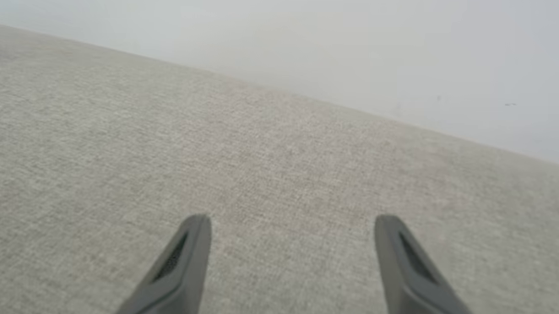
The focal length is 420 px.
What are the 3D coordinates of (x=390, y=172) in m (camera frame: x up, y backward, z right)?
(-0.008, -0.198, 0.054)

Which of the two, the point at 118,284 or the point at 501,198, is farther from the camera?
the point at 501,198

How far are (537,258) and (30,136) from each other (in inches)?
8.64

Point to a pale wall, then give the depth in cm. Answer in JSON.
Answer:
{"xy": [424, 31], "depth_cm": 43.9}

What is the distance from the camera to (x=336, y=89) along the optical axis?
1.640ft

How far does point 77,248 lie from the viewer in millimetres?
129

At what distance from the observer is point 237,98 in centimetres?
27.0

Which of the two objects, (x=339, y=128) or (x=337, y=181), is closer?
(x=337, y=181)

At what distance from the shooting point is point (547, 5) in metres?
0.39

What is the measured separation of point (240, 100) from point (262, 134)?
0.05 metres

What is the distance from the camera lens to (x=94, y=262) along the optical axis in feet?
0.41

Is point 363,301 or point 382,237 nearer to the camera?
point 382,237

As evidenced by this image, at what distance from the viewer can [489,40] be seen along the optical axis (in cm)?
41.7

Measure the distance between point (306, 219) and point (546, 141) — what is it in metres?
0.39

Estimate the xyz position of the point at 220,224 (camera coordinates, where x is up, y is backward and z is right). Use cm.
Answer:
(-2.4, -14.6, -2.1)

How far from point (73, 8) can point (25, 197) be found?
1.836 ft

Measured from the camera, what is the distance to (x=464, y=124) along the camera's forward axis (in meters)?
0.46

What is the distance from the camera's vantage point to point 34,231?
133mm
